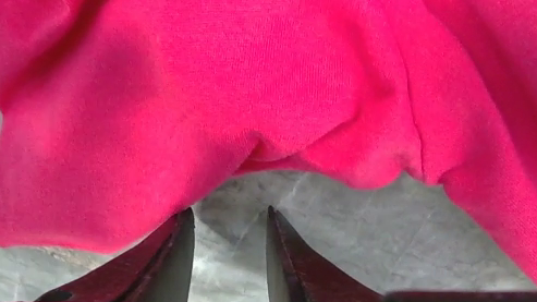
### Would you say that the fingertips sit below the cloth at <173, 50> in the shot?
Yep.

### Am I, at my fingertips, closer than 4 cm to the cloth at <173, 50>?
Nope.

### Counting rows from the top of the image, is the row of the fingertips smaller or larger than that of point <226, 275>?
Smaller.

